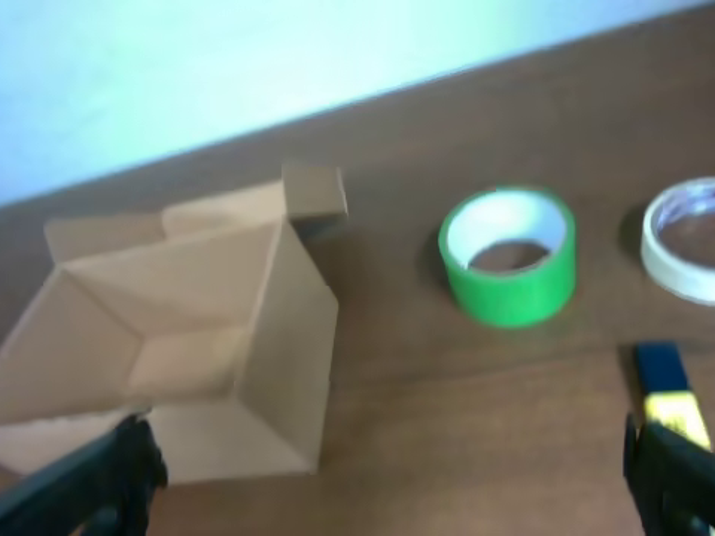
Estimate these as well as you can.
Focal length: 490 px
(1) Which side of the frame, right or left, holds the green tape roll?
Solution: right
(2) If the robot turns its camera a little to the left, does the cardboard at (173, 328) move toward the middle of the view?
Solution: yes
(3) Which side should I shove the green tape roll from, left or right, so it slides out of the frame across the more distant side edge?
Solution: right
